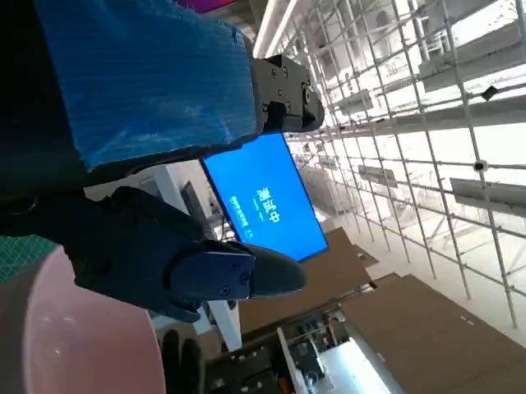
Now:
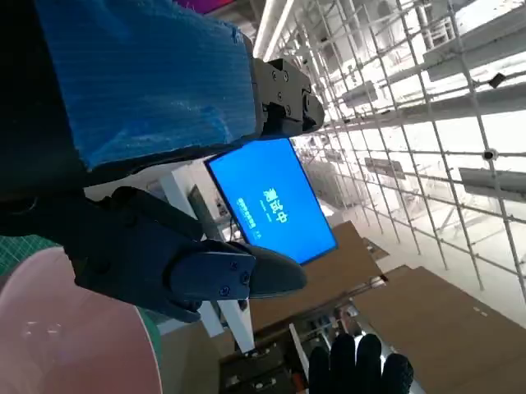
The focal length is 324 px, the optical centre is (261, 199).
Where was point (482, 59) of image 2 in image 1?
[476, 72]
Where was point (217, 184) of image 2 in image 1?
[212, 183]
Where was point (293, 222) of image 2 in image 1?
[286, 221]
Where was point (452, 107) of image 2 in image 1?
[446, 118]
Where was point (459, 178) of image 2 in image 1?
[450, 188]
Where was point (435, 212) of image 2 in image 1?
[425, 221]
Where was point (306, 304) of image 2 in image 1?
[295, 308]
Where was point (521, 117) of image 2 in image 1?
[512, 131]
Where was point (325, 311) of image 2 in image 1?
[314, 316]
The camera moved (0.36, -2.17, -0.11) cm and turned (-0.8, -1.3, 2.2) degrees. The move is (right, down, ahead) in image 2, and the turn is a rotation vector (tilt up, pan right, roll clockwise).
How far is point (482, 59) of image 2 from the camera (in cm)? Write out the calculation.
In image 1: (476, 72)
Lens distortion: small
With the camera's turn undone = (476, 72) rotated by (0.8, 1.3, -2.2) degrees = (483, 56)
Shift in y = 56 − 59 = -3 px, too small to triangulate
Estimated depth ≈ 240.2 cm
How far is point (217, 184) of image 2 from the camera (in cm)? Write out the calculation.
In image 1: (212, 183)
Lens distortion: small
With the camera's turn undone = (212, 183) rotated by (0.8, 1.3, -2.2) degrees = (219, 180)
Shift in y = 180 − 184 = -4 px, too small to triangulate
Estimated depth ≈ 132.0 cm
